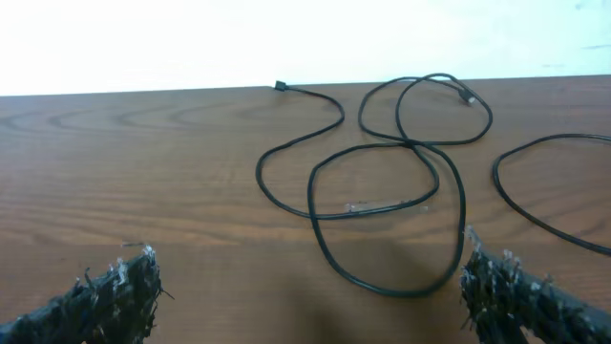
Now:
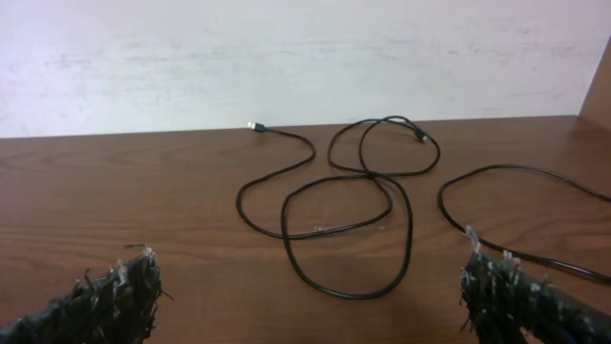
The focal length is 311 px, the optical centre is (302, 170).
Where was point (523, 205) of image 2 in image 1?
[599, 185]
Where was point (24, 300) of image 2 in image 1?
[26, 280]
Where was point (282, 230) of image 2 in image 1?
[309, 208]
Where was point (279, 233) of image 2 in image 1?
[305, 212]
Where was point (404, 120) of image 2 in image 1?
[449, 79]
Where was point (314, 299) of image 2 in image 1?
[349, 294]
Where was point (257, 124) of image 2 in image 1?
[278, 82]
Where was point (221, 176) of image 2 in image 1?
[239, 141]
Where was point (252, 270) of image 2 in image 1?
[276, 255]
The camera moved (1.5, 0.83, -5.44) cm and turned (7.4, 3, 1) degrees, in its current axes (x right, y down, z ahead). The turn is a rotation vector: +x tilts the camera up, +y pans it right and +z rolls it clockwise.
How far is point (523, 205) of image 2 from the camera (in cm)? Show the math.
Same point in image 1: (599, 185)
Lens distortion: small
Without the rotation = (599, 185) rotated by (-7.4, -3, -1) degrees = (573, 219)
Parallax in x = 573 − 523 = 50 px
Pixels from centre = 573 − 302 = 271 px
Depth = (focal length × move right − pixels from centre × move ahead) ÷ parallax = (311 × 1.5 − 271 × (-5.44)) ÷ 50 = (466.5 − (-1474.24)) ÷ 50 = 1940.74 ÷ 50 = 38.8 cm
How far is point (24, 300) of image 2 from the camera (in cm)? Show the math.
Same point in image 1: (26, 280)
Lens distortion: small
Without the rotation = (26, 280) rotated by (-7.4, -3, -1) degrees = (-20, 341)
Parallax in x = -20 − 24 = -44 px
Pixels from centre = -20 − 302 = -322 px
Depth = (focal length × move right − pixels from centre × move ahead) ÷ parallax = (311 × 1.5 − (-322) × (-5.44)) ÷ (-44) = (466.5 − 1751.68) ÷ (-44) = -1285.18 ÷ (-44) = 29.2 cm
